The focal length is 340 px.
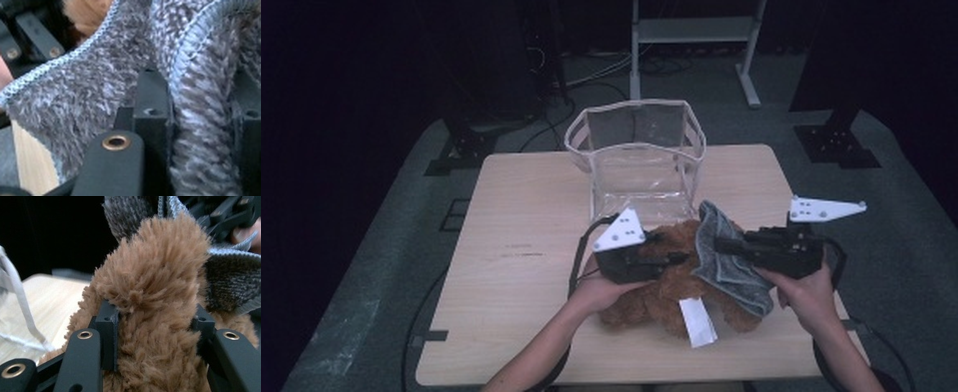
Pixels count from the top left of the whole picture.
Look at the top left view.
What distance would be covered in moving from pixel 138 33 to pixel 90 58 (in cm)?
2.1

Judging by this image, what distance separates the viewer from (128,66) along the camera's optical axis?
11.4 cm

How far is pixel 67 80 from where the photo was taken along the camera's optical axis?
12.1 centimetres

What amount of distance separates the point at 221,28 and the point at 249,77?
17mm

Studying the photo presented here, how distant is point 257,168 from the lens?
3.03 inches

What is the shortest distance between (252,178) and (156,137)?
2.5 centimetres

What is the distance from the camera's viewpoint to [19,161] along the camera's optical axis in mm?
471

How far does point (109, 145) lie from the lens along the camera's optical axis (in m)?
0.072

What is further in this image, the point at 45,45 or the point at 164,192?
the point at 45,45

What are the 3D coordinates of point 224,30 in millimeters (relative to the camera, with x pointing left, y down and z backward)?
(-24, -17, -83)

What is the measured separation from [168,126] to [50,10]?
0.537 ft

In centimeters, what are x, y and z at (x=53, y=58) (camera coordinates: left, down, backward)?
(4.1, -2.2, -18.3)

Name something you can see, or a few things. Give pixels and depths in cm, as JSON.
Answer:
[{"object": "grey cloth", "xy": [193, 56], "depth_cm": 8.2}]

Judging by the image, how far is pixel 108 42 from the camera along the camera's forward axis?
12.1 centimetres

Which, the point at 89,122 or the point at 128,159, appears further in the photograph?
the point at 89,122

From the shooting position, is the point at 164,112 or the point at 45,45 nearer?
the point at 164,112

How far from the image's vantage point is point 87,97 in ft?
0.383

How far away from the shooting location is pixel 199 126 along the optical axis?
0.079m
